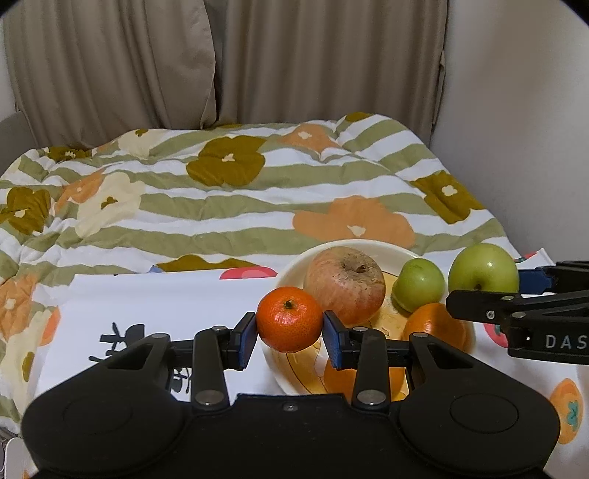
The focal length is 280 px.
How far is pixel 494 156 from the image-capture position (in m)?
0.786

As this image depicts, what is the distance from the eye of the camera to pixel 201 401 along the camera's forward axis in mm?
60

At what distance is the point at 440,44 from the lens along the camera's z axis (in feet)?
2.693

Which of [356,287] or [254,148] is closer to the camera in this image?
[356,287]

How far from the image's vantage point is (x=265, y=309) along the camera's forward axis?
139 millimetres

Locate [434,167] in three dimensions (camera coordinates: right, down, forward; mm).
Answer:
(496, -304, 816)

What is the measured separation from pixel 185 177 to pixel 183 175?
1.3cm

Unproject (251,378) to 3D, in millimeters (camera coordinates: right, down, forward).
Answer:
(-33, 106, 222)

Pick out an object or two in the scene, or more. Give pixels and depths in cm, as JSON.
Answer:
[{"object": "white cloth", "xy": [155, 306], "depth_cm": 26.9}, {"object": "cream bowl", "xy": [295, 264], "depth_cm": 26.8}, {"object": "small green apple", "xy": [418, 284], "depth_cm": 23.5}, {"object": "small mandarin", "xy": [289, 319], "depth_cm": 13.4}, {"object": "reddish apple", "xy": [344, 282], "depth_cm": 21.1}]

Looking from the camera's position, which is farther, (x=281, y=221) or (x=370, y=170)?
(x=370, y=170)

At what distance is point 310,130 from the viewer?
998mm

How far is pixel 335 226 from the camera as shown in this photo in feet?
2.074

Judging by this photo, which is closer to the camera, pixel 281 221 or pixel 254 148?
pixel 281 221

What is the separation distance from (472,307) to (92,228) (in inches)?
33.31

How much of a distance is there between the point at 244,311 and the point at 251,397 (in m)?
0.211

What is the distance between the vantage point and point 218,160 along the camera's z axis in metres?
0.818

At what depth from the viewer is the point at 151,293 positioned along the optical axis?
28.1 centimetres

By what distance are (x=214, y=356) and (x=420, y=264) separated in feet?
0.721
